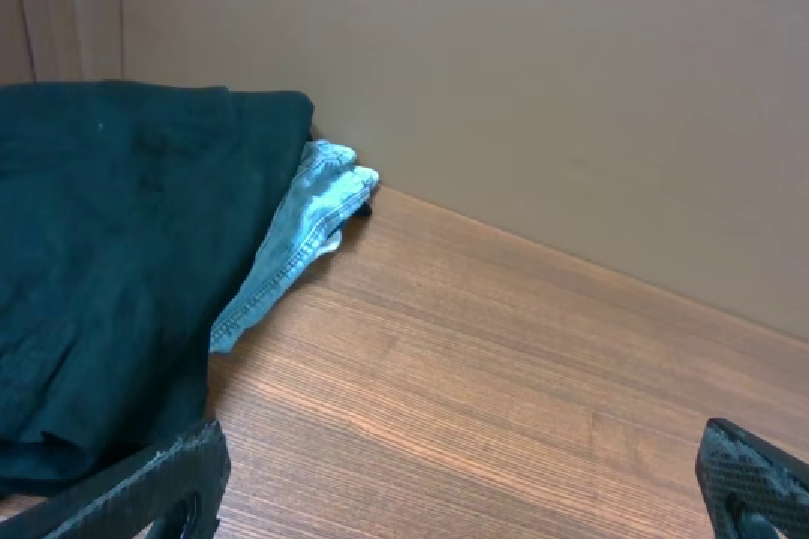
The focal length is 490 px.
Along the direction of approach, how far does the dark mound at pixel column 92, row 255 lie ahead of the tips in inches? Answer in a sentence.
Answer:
The approach depth from the fingertips to the dark mound at pixel column 92, row 255 is about 6.5 inches.
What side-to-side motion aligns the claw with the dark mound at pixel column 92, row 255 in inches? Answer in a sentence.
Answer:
Measured left/right from the fingertips, the dark mound at pixel column 92, row 255 sits 7.9 inches left.
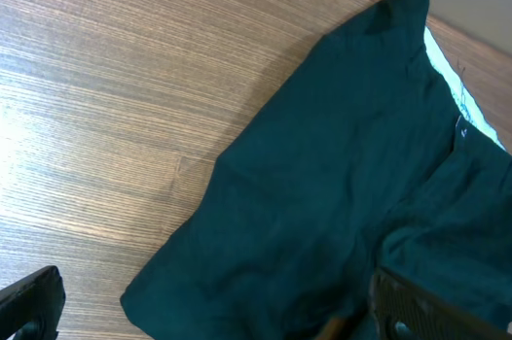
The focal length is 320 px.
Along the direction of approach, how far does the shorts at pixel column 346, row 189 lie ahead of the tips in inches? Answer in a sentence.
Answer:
The approach depth from the fingertips to the shorts is about 10.0 inches.
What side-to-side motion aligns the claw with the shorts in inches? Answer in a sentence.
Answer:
Measured left/right from the fingertips, the shorts sit 5.9 inches right.
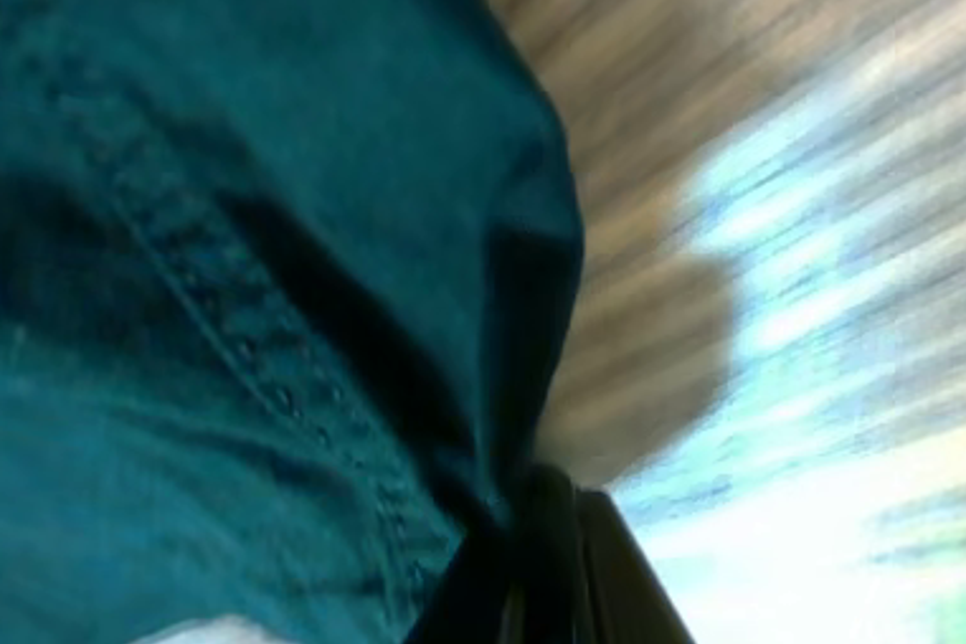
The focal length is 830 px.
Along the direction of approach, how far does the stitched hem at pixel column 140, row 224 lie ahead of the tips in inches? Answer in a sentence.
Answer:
The approach depth from the fingertips to the stitched hem at pixel column 140, row 224 is about 1.3 inches.
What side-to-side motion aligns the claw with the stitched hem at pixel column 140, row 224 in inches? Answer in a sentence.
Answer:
Measured left/right from the fingertips, the stitched hem at pixel column 140, row 224 sits 2.3 inches left.
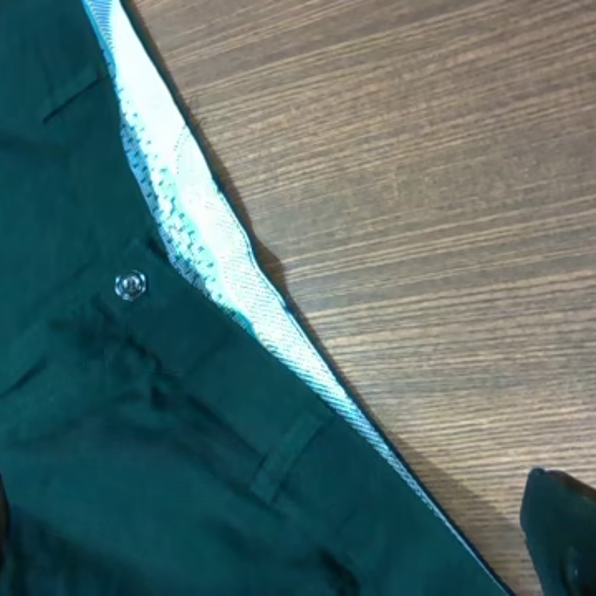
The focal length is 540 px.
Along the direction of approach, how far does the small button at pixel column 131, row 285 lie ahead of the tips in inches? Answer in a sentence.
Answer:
The approach depth from the fingertips to the small button at pixel column 131, row 285 is about 7.3 inches.
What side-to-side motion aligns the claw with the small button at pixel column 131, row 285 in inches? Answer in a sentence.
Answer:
Measured left/right from the fingertips, the small button at pixel column 131, row 285 sits 3.0 inches left.
